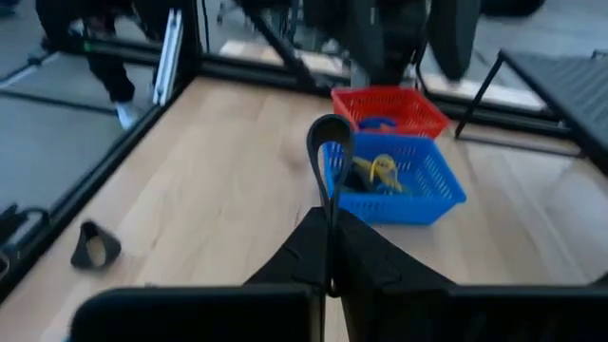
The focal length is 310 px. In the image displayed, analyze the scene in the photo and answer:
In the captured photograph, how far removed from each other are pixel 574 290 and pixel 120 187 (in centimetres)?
41.0

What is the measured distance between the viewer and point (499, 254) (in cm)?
35.5

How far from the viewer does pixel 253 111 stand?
20.17 inches

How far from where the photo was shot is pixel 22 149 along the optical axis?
4.925 ft

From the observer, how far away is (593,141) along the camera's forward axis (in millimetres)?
269

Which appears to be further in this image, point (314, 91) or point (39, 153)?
point (39, 153)

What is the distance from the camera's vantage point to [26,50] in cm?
220.8

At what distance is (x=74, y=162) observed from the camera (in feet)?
4.825

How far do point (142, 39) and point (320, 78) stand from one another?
369 mm

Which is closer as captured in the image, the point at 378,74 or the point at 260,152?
the point at 378,74

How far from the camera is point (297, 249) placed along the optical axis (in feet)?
0.240

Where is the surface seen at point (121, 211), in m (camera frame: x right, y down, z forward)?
(-0.200, 0.045, 0.337)

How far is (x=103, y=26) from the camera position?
57.8cm

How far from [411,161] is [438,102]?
0.234 m

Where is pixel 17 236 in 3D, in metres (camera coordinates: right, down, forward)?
(-0.265, 0.061, 0.284)

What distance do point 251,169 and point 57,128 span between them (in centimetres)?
177.2

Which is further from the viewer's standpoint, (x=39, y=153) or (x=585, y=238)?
(x=39, y=153)

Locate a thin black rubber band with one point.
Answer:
(329, 142)
